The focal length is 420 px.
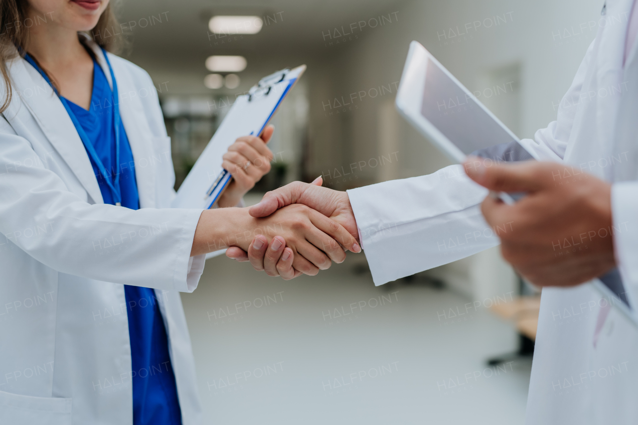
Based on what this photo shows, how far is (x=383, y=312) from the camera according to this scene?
3.78 metres

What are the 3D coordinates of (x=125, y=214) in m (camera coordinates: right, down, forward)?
(-0.39, 0.00, 0.84)

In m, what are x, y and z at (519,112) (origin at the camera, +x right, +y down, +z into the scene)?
(1.64, -0.82, 3.43)

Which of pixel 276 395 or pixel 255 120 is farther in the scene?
pixel 276 395

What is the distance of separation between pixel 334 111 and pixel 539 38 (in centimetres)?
570

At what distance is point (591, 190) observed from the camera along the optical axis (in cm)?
44

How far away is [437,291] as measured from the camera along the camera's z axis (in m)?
4.41

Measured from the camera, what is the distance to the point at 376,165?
20.3 ft

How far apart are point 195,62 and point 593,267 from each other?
9.92 meters

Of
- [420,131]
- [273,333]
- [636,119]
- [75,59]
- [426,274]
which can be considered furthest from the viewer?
[426,274]

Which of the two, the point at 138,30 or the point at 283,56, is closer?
the point at 138,30

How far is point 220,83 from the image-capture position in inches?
440

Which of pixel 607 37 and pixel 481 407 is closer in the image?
pixel 607 37

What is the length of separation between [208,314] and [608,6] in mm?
3609

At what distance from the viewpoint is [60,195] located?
2.62 feet

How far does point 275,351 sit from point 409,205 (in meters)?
2.38

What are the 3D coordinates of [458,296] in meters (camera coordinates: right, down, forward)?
(1.38, 0.83, 4.16)

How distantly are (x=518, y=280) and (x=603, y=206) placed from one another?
9.92 feet

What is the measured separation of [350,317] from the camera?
3.64m

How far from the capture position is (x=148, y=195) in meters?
1.04

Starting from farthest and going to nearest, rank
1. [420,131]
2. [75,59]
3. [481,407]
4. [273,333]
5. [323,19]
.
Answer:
[323,19] > [273,333] > [481,407] > [75,59] > [420,131]

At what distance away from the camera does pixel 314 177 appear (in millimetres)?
9312

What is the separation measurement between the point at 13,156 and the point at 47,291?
27 centimetres
